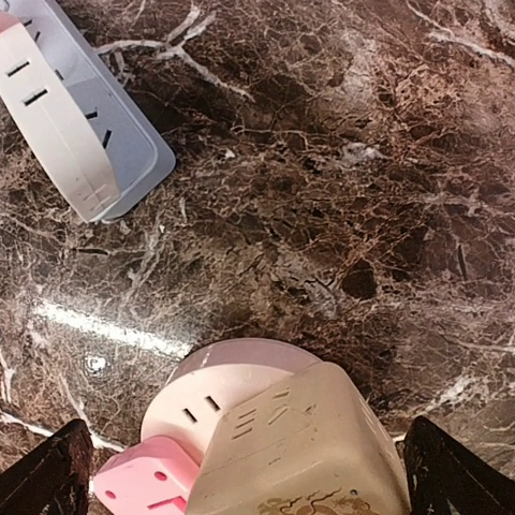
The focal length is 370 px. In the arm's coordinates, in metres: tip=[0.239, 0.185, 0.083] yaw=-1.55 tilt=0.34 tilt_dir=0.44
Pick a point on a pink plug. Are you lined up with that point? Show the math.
Pink plug: pixel (144, 488)
Where the gripper would land: (254, 417)
Offset right in the picture ≈ -0.050 m
Offset up in the picture ≈ -0.054 m
Picture right, in the arm's axes = (cos(yaw), sin(yaw)) = (cos(-1.55), sin(-1.55)) = (0.021, -1.000)
Picture up, in the arm's axes = (-sin(yaw), cos(yaw)) = (1.000, 0.021)
Move = offset right × picture right + offset up × picture up = -0.050 × (0.021, -1.000) + (-0.054) × (1.000, 0.021) = (-0.055, 0.049) m
New position = tip + move = (0.239, 0.185) + (-0.055, 0.049) = (0.184, 0.234) m
Length of the move = √((-0.055)² + 0.049²) = 0.074 m
Lined up (within 0.02 m)? 0.074 ≥ 0.02, so no
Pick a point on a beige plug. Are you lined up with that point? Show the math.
Beige plug: pixel (310, 451)
Where the gripper would land: (254, 417)
Offset right in the picture ≈ 0.017 m
Offset up in the picture ≈ 0.006 m (measured in the arm's xy plane; from this camera angle, the point appears below the landing spot)
Picture right, in the arm's axes = (cos(yaw), sin(yaw)) = (cos(-1.55), sin(-1.55)) = (0.021, -1.000)
Picture up, in the arm's axes = (-sin(yaw), cos(yaw)) = (1.000, 0.021)
Move = offset right × picture right + offset up × picture up = 0.017 × (0.021, -1.000) + 0.006 × (1.000, 0.021) = (0.006, -0.017) m
New position = tip + move = (0.239, 0.185) + (0.006, -0.017) = (0.245, 0.168) m
Length of the move = √(0.006² + (-0.017)²) = 0.018 m
Lined up (within 0.02 m)? 0.018 < 0.02, so yes
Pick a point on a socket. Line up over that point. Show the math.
Socket: pixel (224, 386)
Where the gripper would land: (254, 417)
Offset right in the picture ≈ -0.015 m
Offset up in the picture ≈ -0.005 m (measured in the arm's xy plane; from this camera angle, the point appears above the landing spot)
Picture right, in the arm's axes = (cos(yaw), sin(yaw)) = (cos(-1.55), sin(-1.55)) = (0.021, -1.000)
Picture up, in the arm's axes = (-sin(yaw), cos(yaw)) = (1.000, 0.021)
Move = offset right × picture right + offset up × picture up = -0.015 × (0.021, -1.000) + (-0.005) × (1.000, 0.021) = (-0.005, 0.015) m
New position = tip + move = (0.239, 0.185) + (-0.005, 0.015) = (0.234, 0.200) m
Length of the move = √((-0.005)² + 0.015²) = 0.016 m
Already lined up (within 0.02 m)? 0.016 < 0.02, so yes
